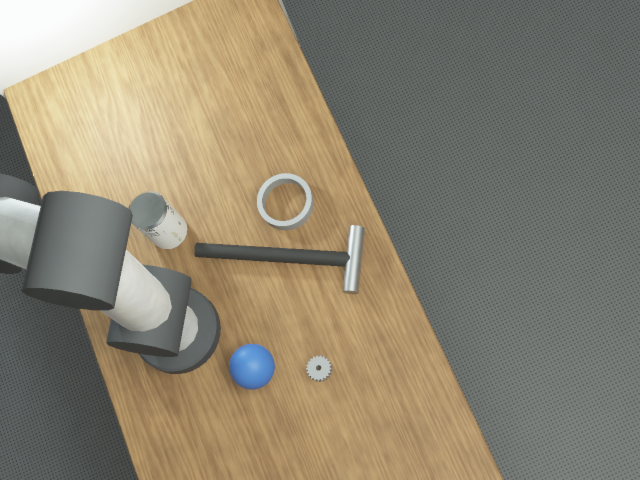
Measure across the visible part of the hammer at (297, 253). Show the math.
True span ≈ 28.1 cm
Endpoints: (196, 244), (361, 260)
Apparent span = √((361 - 196)² + (260 - 244)²) = 166 px
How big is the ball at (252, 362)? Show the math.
True span ≈ 7.0 cm
Endpoints: (252, 344), (252, 389)
Apparent span = 389 - 344 = 45 px
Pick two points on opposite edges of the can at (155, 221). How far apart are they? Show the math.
True span ≈ 6.3 cm
Endpoints: (144, 233), (171, 206)
Apparent span = √((171 - 144)² + (233 - 206)²) = 38 px
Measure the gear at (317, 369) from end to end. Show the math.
True span ≈ 4.0 cm
Endpoints: (310, 377), (328, 360)
Apparent span = √((328 - 310)² + (377 - 360)²) = 25 px
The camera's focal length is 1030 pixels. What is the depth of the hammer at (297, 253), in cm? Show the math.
Depth = focal length × true span / apparent span = 1030 × 28.1 / 166 = 174.4 cm
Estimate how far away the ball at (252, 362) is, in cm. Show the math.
Depth = focal length × true span / apparent span = 1030 × 7.0 / 45 = 160.2 cm
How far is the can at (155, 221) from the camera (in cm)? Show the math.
Depth = focal length × true span / apparent span = 1030 × 6.3 / 38 = 170.8 cm
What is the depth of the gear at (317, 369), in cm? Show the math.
Depth = focal length × true span / apparent span = 1030 × 4.0 / 25 = 164.8 cm
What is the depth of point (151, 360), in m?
1.672
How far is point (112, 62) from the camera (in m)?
1.885
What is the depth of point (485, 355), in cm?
231.5
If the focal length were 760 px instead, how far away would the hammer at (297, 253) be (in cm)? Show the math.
Depth = focal length × true span / apparent span = 760 × 28.1 / 166 = 128.7 cm
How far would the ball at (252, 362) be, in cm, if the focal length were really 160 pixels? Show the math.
Depth = focal length × true span / apparent span = 160 × 7.0 / 45 = 24.9 cm
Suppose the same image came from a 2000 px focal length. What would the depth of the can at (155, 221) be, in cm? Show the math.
Depth = focal length × true span / apparent span = 2000 × 6.3 / 38 = 331.6 cm
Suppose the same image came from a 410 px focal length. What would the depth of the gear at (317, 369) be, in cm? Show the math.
Depth = focal length × true span / apparent span = 410 × 4.0 / 25 = 65.6 cm
